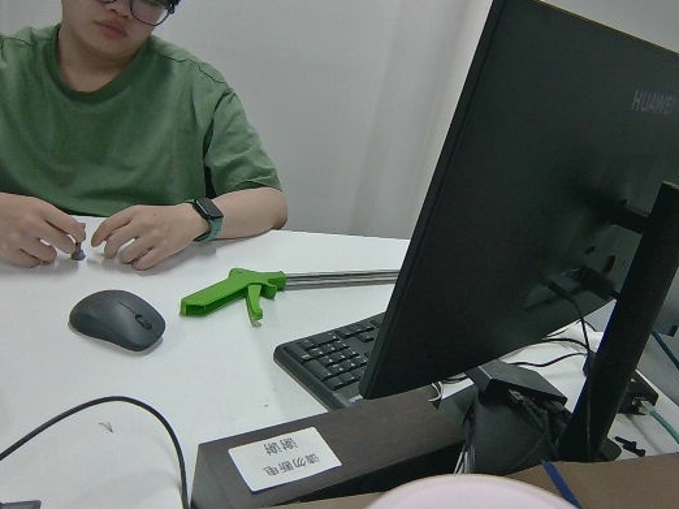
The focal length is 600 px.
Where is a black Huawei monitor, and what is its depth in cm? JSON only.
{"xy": [579, 113], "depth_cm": 47.0}
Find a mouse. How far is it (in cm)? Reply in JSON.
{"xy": [115, 315], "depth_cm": 67.2}
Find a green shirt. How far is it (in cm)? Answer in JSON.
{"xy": [163, 136], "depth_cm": 102.6}
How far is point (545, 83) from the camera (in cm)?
41.9
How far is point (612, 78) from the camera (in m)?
0.48
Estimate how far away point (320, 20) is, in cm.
213.0
